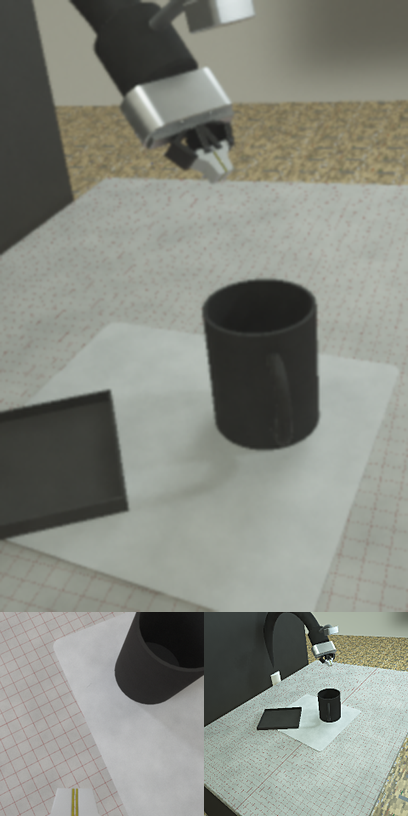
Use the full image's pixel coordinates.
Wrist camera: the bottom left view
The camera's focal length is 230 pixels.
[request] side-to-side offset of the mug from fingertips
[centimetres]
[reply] Right: 11.8 centimetres
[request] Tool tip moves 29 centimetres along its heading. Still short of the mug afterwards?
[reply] No
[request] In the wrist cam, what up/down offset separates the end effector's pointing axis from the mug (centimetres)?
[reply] Up: 2.1 centimetres
